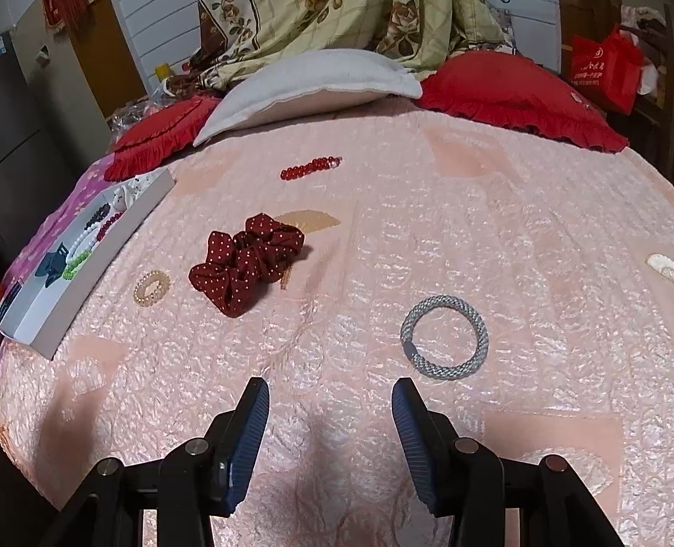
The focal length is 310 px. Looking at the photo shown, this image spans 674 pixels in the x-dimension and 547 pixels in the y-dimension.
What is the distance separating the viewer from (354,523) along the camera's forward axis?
118mm

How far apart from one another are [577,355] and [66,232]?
2.300 feet

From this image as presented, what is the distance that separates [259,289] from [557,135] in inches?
18.65

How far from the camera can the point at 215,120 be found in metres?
0.520

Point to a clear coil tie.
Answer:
(151, 288)

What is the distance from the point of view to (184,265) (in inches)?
11.30

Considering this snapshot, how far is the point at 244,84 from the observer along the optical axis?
531mm

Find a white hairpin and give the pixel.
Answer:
[667, 271]

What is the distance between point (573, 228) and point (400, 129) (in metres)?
0.284

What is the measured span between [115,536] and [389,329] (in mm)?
182

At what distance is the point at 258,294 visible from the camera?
240 mm

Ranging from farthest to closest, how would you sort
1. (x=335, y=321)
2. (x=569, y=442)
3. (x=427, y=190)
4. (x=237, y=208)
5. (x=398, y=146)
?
(x=398, y=146)
(x=237, y=208)
(x=427, y=190)
(x=335, y=321)
(x=569, y=442)

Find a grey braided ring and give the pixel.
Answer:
[445, 338]

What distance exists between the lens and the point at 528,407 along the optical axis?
0.142 meters

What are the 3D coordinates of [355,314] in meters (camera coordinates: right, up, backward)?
(0.012, -0.028, -0.210)

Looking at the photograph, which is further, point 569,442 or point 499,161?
point 499,161

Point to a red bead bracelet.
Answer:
[311,167]

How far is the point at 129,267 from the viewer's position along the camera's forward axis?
31.2 centimetres

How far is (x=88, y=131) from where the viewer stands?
1216mm

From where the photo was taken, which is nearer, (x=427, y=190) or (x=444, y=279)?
(x=444, y=279)

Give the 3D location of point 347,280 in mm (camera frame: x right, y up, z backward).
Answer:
(8, -5, -233)

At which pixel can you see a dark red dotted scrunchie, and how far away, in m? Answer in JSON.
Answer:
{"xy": [245, 261], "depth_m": 0.225}
